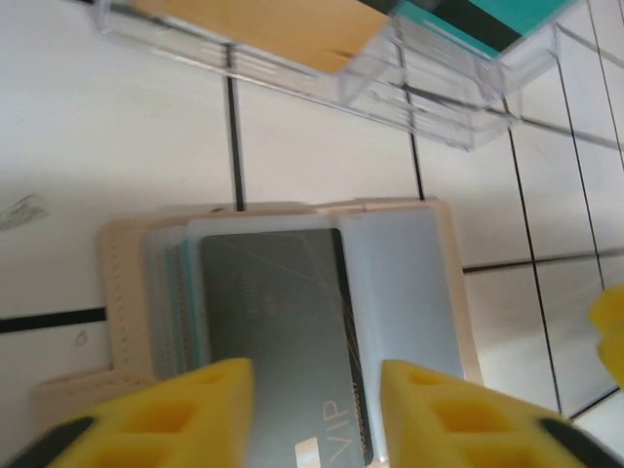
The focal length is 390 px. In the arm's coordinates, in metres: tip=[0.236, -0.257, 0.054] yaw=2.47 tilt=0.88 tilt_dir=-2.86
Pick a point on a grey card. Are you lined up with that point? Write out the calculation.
Grey card: at (278, 331)
Spot straight below the gripper: (251, 364)
Offset right in the image: about 0.010 m
Offset up in the image: about 0.010 m
Image right, in the arm's axes = (cos(yaw), sin(yaw)) = (cos(2.47), sin(2.47)) = (-0.783, 0.622)
Image up, in the arm's axes = (-sin(yaw), cos(yaw)) = (-0.622, -0.783)
Move = offset right * image right + offset up * image up = 0.010 * (-0.783, 0.622) + 0.010 * (-0.622, -0.783) = (-0.014, -0.002) m
Goal = tip + move = (0.236, -0.257) + (-0.014, -0.002) = (0.222, -0.259) m
Length of the move = sqrt((-0.014)^2 + (-0.002)^2) = 0.014 m
Lined up (within 0.02 m)? 0.014 < 0.02, so yes
